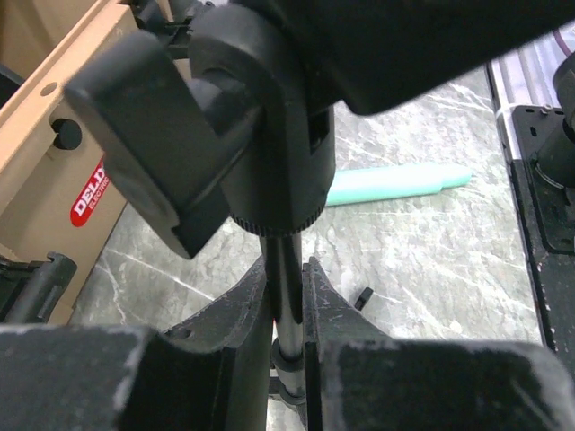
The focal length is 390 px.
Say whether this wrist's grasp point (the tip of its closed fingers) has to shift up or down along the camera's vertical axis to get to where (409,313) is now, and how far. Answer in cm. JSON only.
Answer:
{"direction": "down", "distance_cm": 6.9}

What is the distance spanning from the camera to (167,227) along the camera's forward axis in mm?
64

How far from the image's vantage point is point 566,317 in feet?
1.07

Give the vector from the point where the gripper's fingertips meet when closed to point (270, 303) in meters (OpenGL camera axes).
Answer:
(-0.006, -0.008, 0.033)

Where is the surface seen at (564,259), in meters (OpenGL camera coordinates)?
(0.266, -0.043, -0.356)

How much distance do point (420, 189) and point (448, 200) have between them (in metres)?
0.04

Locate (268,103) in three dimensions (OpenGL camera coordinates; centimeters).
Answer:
(-0.3, 1.9, -6.6)

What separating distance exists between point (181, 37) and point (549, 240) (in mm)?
399

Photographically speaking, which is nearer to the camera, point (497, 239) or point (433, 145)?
point (497, 239)

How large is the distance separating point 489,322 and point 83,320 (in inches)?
14.28

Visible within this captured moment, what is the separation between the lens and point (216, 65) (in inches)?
2.55

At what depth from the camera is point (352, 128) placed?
0.46m

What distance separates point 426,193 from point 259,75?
0.37m

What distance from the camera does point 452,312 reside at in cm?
33.8

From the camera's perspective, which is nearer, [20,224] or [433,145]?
[20,224]

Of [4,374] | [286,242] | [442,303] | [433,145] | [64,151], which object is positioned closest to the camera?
[4,374]

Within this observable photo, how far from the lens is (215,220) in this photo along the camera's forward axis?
0.07 meters

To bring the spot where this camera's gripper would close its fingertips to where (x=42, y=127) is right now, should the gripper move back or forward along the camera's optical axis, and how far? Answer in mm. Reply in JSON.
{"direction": "forward", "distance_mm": 101}

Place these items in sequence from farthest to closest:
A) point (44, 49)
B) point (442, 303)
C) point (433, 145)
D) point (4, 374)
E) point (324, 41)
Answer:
point (44, 49), point (433, 145), point (442, 303), point (324, 41), point (4, 374)

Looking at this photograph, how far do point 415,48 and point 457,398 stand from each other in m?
0.05

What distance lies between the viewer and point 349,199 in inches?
15.44

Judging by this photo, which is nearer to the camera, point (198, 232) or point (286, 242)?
point (198, 232)

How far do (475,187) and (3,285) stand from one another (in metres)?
0.42

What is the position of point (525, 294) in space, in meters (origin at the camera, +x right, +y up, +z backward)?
(0.218, -0.073, -0.342)

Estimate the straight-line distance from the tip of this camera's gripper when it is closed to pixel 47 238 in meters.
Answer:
0.24

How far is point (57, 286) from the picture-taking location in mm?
211

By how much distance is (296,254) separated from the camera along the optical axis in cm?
10.6
